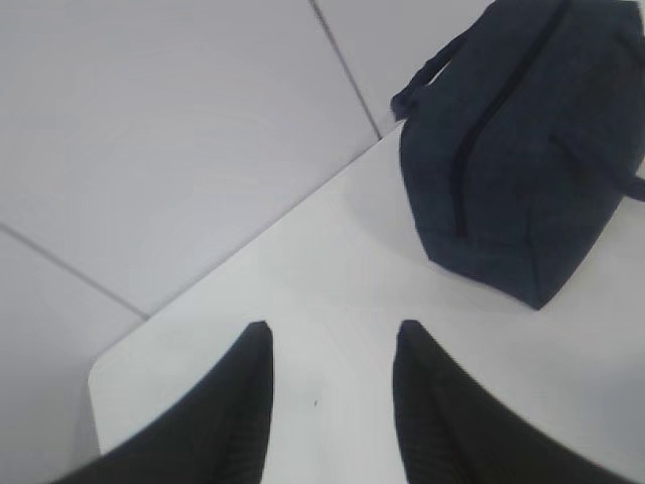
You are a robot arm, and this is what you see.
distance from the spot at [174, 138] to the spot at [390, 31] (centimeters)?

28.8 centimetres

Which is farther out, the spot at [430, 455] or the spot at [415, 143]?

The spot at [415, 143]

Tell me the distance from the camera to the spot at [174, 138]. [centimeters]

55.0 centimetres

does the spot at [541, 90] exceed 27 centimetres in distance from the camera

Yes

Where along the depth axis is the spot at [368, 390], counting from the camera (centimeters)?

46.1 centimetres

Is the spot at [390, 31] nearer to the camera than the spot at [471, 307], or the other way round?

The spot at [471, 307]

How far apart, point to point, are the spot at [471, 307] and the spot at [368, 390] (centimeters)?

12.5 centimetres

